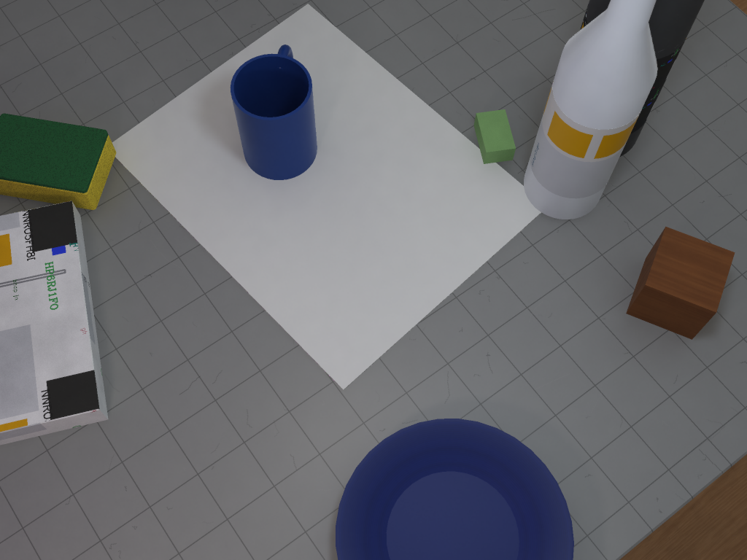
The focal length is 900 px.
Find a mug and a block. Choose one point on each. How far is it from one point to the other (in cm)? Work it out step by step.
Mug: at (273, 97), depth ≈ 87.8 cm
Block: at (494, 136), depth ≈ 88.3 cm
Gap across the image ≈ 21.9 cm
Depth gap = 88.3 − 87.8 = 0.5 cm
Total distance = √(gap across the image² + depth gap²) = √(21.9² + 0.5²) = 21.9 cm
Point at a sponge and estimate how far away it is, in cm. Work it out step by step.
Position in the image: (53, 160)
Edges: (46, 202), (60, 123)
Span in the image = √((60 − 46)² + (202 − 123)²) = 80 px
Real span ≈ 7.6 cm
Distance from the camera = focal length × real span / span in the image = 900 × 7.6 / 80 = 85.5 cm
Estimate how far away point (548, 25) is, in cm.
97.4
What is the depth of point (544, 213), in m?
0.870
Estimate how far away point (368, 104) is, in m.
0.923
